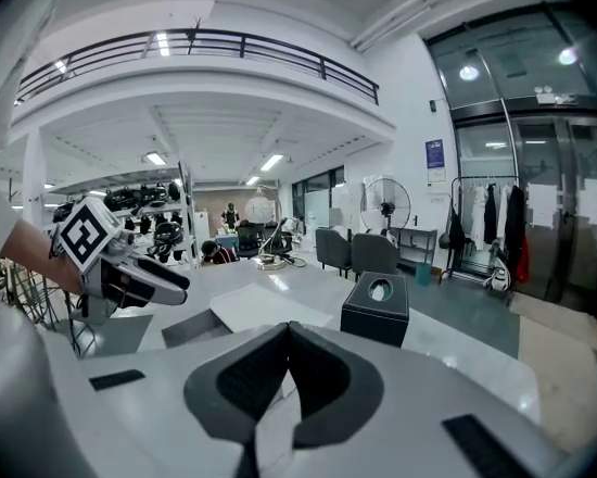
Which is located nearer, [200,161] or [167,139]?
[167,139]

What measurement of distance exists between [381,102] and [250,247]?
416.0cm

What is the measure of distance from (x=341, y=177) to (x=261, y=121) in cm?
266.5

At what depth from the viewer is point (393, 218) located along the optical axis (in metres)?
2.827

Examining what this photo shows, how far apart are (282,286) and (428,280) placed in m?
2.406

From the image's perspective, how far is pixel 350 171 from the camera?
3.610 metres

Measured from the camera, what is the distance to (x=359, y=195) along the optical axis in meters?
3.006

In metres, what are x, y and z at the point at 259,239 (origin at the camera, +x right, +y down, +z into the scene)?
(-0.912, 0.012, 3.824)

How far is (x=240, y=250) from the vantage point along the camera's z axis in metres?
3.576

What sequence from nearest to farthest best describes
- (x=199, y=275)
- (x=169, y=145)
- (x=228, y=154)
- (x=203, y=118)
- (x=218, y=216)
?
1. (x=199, y=275)
2. (x=203, y=118)
3. (x=169, y=145)
4. (x=228, y=154)
5. (x=218, y=216)

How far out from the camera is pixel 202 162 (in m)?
3.763

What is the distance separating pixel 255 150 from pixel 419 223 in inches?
145.74

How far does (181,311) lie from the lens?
15.99 inches

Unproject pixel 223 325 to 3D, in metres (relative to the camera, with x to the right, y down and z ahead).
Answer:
(-0.182, 0.209, 0.348)

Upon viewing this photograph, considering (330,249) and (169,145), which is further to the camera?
(169,145)

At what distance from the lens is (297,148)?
361.6cm

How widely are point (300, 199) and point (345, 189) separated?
6.956 ft

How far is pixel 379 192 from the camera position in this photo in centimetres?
269.0

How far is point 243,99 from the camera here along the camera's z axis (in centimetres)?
146.3

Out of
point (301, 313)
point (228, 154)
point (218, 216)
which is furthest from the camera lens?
point (218, 216)

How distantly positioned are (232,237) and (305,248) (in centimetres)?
234.3

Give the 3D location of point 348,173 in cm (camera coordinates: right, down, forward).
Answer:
(118.5, -153.5, 364.8)

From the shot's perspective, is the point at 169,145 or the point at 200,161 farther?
the point at 200,161
